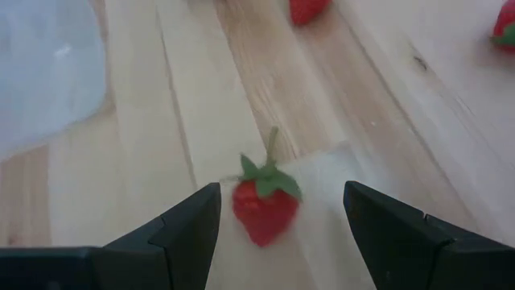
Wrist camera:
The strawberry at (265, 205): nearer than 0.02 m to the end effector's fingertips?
yes
